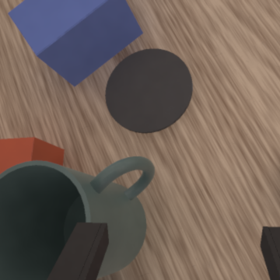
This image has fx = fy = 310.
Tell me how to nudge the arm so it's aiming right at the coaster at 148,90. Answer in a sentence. In the plane normal to the approach direction, the tool must move to align with the coaster by 1.5 inches left and 0.4 inches up.
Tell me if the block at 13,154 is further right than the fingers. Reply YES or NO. NO
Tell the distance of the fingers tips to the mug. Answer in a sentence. Measured from the fingertips, the mug is 7.4 inches away.
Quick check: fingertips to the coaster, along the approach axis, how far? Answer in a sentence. The forward distance from the fingertips along the gripper's axis to the coaster is 8.2 inches.
